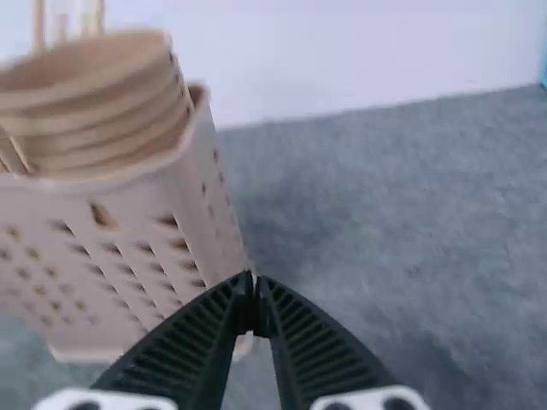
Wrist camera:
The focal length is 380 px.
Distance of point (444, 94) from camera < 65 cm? Yes.
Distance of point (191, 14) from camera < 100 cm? Yes.
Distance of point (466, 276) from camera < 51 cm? Yes.
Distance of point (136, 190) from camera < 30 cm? Yes.
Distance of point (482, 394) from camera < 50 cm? Yes.
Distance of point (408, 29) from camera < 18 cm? No.
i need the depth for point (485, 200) 30.5 cm.
